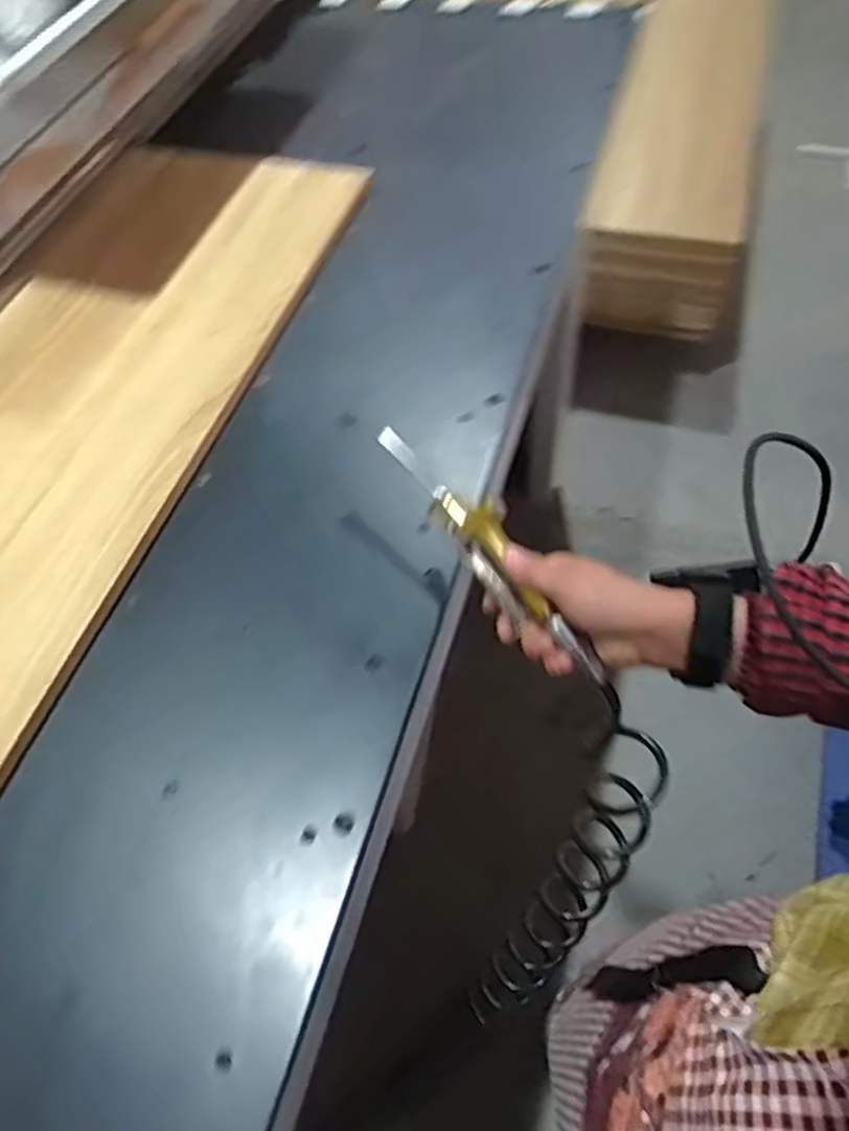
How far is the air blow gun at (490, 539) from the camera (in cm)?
52.8
